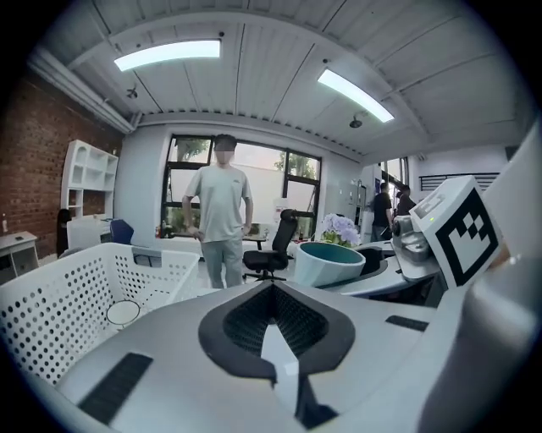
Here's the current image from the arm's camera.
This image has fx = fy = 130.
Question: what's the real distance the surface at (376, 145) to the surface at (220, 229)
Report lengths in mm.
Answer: The distance is about 3627 mm.

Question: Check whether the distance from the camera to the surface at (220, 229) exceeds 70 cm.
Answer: yes

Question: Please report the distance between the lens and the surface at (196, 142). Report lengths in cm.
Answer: About 228.8 cm from the camera.

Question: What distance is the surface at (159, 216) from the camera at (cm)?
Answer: Maybe 213.6 cm.

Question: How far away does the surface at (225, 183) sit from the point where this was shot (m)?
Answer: I'd estimate 1.046 m.

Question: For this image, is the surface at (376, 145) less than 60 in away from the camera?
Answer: no

